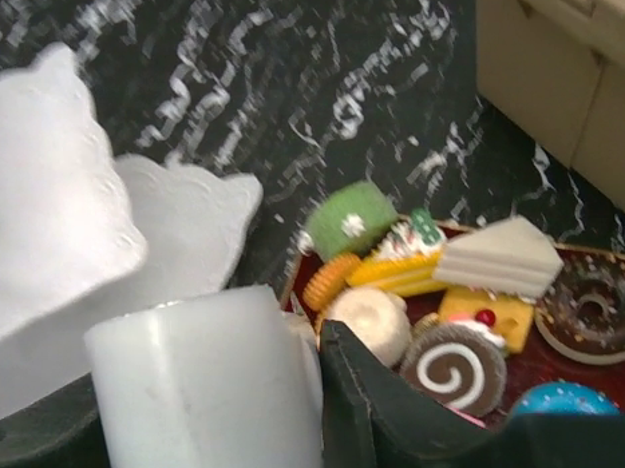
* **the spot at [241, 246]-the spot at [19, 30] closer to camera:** the spot at [241, 246]
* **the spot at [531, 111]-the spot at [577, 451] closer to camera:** the spot at [577, 451]
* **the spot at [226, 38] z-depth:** 58.2 cm
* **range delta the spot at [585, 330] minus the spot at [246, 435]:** 26.7 cm
